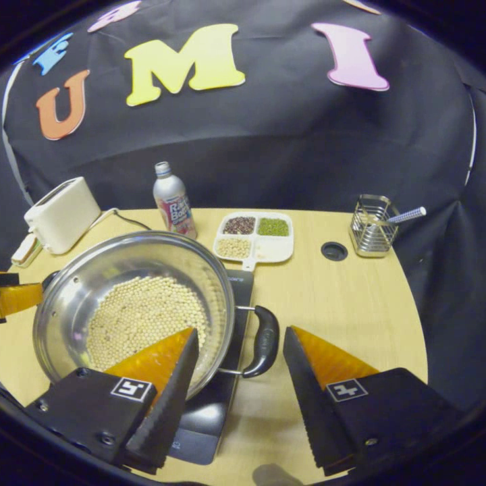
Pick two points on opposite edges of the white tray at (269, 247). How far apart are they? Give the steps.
Physical size ≈ 16.2 cm
Edge pixels: (214, 241), (293, 241)
Size in pixels = 293 − 214 = 79 px
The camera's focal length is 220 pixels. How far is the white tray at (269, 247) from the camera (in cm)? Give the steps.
Depth = focal length × physical size / size in pixels = 220 × 16.2 / 79 = 45.1 cm
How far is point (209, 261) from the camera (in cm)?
23.2
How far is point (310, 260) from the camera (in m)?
0.394
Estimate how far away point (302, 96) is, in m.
0.399
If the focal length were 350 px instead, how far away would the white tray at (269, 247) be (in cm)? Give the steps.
Depth = focal length × physical size / size in pixels = 350 × 16.2 / 79 = 71.8 cm
